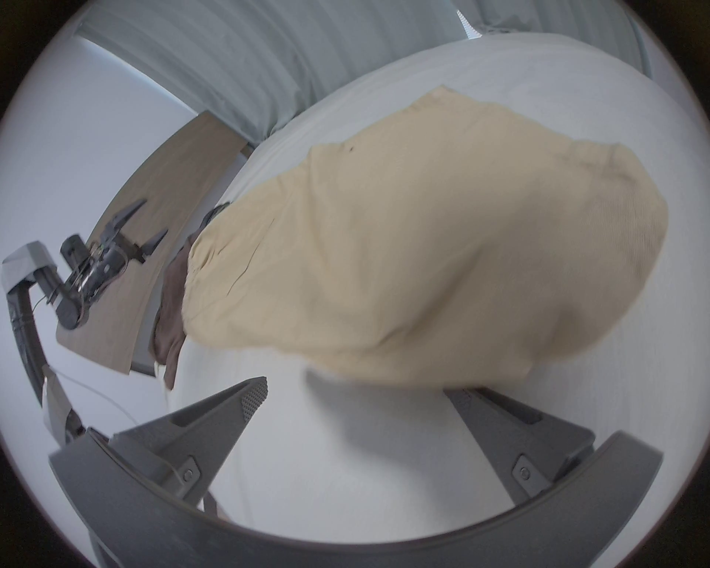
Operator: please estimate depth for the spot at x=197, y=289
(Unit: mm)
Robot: ~205 mm
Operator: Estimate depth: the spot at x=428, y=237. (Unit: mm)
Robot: ~112 mm
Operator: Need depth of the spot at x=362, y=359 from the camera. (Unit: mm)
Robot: ~104 mm
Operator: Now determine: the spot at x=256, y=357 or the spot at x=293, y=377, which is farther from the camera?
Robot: The spot at x=256, y=357
